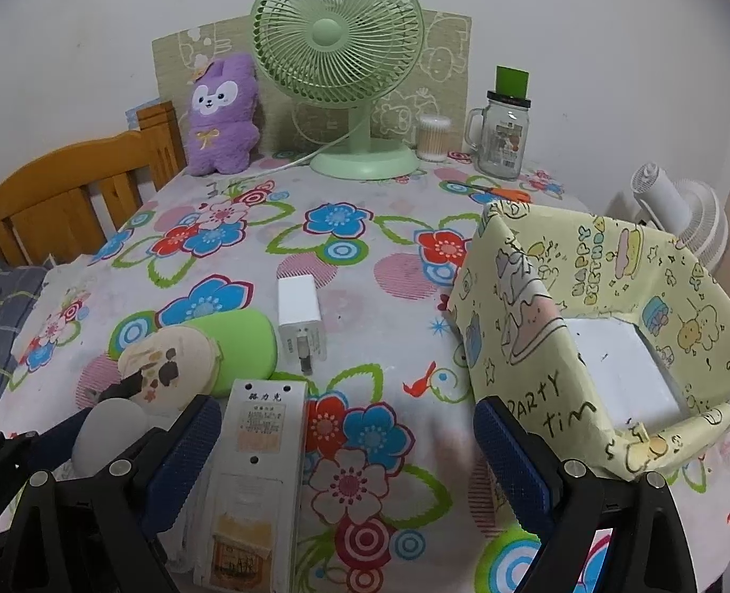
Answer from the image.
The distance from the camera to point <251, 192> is 42 centimetres.
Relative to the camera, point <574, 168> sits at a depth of 60 centimetres.
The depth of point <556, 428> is 9 centimetres.
